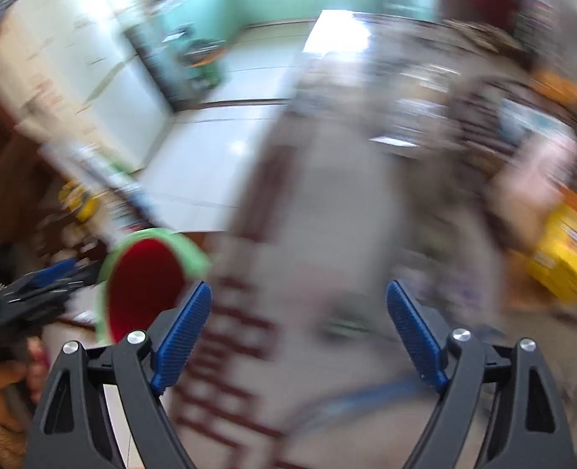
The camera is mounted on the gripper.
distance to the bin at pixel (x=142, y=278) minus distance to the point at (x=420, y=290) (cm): 24.7
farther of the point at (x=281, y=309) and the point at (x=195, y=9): point at (x=195, y=9)
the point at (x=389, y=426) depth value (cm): 16.4
